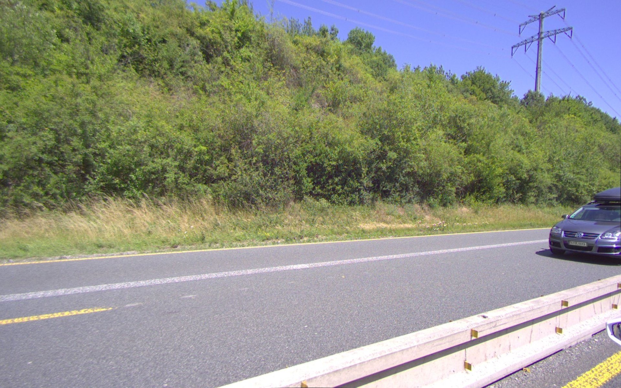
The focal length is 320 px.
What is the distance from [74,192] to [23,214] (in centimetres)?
134

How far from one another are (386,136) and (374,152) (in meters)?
1.08

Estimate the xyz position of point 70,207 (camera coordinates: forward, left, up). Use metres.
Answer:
(9.89, 7.52, -0.34)

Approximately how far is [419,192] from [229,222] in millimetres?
12435

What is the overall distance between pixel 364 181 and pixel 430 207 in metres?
4.96

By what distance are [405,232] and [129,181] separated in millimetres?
10337

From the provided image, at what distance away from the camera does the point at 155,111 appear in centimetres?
1186

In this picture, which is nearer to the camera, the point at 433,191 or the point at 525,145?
the point at 433,191

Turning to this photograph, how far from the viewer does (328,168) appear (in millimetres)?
14879

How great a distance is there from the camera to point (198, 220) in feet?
34.6

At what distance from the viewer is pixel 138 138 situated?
11.1m

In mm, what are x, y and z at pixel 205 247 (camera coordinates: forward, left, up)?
(8528, 2886, -1310)

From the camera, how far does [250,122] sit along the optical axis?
1392 centimetres

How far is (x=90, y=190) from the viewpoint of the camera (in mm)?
10071

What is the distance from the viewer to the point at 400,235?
11459 mm

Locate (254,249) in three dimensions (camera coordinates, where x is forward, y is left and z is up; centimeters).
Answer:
(820, 151, -132)

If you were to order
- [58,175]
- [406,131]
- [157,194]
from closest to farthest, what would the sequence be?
[58,175] → [157,194] → [406,131]

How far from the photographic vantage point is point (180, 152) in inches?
474

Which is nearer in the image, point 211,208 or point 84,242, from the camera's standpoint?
point 84,242

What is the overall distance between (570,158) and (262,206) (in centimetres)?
2933

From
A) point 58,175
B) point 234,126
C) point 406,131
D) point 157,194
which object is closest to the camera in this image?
point 58,175

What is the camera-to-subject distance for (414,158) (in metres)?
17.3

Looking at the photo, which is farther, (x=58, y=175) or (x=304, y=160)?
(x=304, y=160)
